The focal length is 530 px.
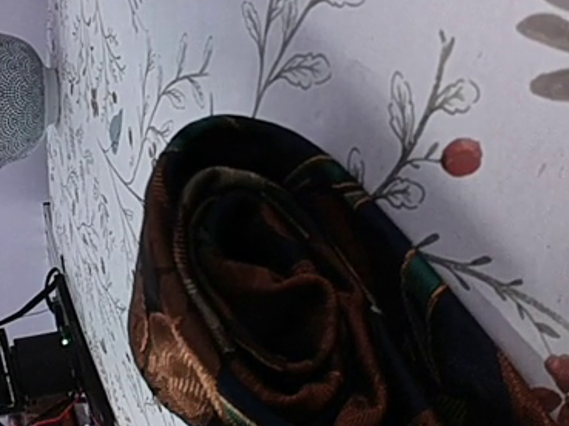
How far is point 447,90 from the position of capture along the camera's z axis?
2.93 inches

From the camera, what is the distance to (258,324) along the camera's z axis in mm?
84

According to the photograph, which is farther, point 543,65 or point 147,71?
point 147,71

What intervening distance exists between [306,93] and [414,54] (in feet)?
0.103

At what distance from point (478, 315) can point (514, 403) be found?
15 millimetres

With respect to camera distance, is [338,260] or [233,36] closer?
[338,260]

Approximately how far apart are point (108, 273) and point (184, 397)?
23.6cm

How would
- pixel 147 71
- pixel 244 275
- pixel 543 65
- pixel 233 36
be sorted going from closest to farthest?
pixel 543 65
pixel 244 275
pixel 233 36
pixel 147 71

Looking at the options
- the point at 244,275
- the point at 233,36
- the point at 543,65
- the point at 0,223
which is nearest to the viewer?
the point at 543,65

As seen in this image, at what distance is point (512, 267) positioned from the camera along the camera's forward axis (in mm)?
70

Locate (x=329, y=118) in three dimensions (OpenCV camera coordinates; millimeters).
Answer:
(9, -18, 101)

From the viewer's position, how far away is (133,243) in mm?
245

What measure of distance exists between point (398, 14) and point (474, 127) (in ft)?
0.076

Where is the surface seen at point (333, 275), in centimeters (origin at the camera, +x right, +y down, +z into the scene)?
(0.8, 1.1, 9.0)

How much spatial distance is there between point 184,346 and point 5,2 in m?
0.535

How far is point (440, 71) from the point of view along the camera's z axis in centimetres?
7.5

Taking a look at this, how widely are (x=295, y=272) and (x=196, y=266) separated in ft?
0.055

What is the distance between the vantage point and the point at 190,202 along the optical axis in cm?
8.7

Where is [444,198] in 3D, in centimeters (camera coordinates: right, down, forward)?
(2.5, -0.2, 7.9)

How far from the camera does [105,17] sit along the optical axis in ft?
0.797

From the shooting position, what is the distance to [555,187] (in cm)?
6.2

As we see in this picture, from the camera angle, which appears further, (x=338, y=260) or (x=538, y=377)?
(x=338, y=260)

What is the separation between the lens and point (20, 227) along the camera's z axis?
620 mm
